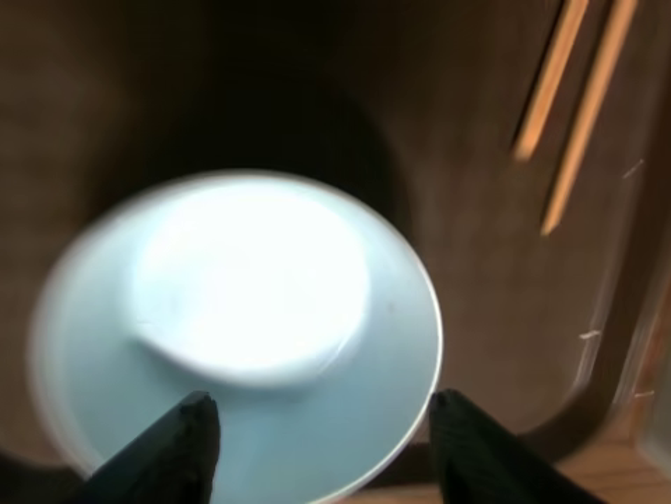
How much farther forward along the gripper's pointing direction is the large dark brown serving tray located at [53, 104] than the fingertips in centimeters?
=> The forward offset of the large dark brown serving tray from the gripper's fingertips along the gripper's axis is 8.5 cm.
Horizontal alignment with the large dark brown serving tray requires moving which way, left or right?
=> The lateral correction needed for the large dark brown serving tray is to the left.
